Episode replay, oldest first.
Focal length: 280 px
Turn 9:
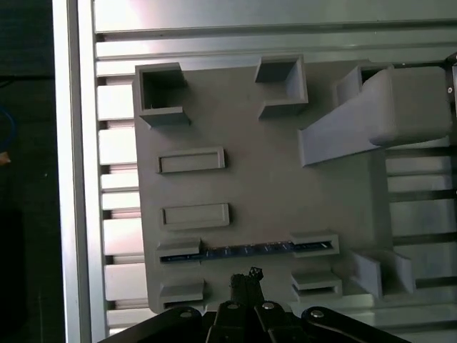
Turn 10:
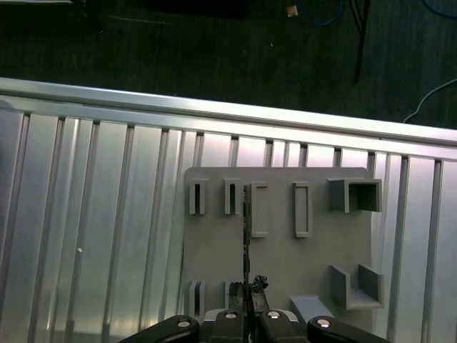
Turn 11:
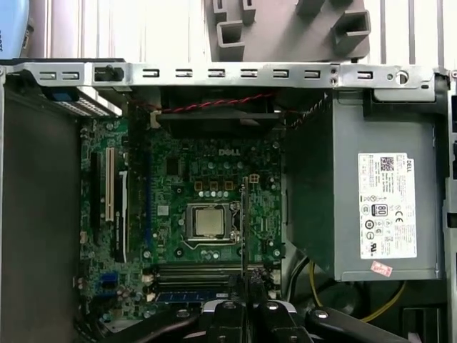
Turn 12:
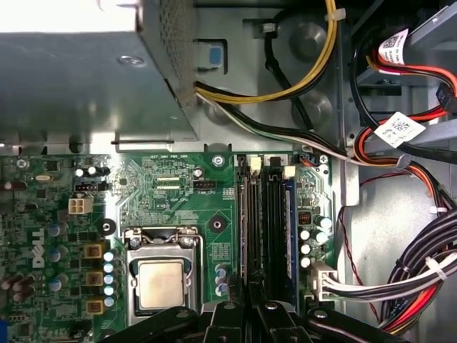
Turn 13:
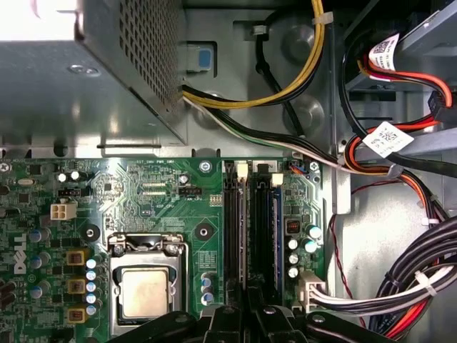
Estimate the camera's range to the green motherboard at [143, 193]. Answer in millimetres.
About 189 millimetres.
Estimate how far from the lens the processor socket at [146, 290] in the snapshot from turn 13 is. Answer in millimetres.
Around 181 millimetres.
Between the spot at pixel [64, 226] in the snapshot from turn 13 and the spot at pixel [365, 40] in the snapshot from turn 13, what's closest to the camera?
It looks like the spot at pixel [365, 40] in the snapshot from turn 13 is nearer.
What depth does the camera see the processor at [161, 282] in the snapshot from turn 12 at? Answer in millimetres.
Looks like 186 millimetres.
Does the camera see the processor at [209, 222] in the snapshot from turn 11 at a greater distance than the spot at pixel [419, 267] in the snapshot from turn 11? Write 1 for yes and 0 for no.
1
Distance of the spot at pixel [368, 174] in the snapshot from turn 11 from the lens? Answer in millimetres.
It's 209 millimetres away.
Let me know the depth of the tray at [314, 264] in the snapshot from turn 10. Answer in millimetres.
309 millimetres, roughly.
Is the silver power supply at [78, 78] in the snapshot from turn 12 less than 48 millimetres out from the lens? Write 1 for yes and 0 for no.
0
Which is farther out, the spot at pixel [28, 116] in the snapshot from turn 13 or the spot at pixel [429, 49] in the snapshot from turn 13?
The spot at pixel [429, 49] in the snapshot from turn 13 is further away.
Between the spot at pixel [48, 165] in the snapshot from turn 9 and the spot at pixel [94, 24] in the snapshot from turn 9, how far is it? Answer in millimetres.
It's about 958 millimetres.
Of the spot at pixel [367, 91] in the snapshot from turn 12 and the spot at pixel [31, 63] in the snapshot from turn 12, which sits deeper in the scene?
I think the spot at pixel [367, 91] in the snapshot from turn 12.
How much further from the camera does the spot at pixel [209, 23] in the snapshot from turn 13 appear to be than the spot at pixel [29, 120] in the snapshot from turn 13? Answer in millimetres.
Around 89 millimetres, I think.
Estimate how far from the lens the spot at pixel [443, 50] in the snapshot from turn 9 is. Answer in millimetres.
Its depth is about 259 millimetres.
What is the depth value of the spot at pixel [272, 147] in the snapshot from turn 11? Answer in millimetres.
Approximately 352 millimetres.
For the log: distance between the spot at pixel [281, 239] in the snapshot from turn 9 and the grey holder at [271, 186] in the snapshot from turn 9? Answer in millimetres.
Roughly 46 millimetres in a straight line.
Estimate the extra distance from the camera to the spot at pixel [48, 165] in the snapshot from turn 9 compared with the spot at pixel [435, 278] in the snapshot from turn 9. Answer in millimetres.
Looks like 780 millimetres.
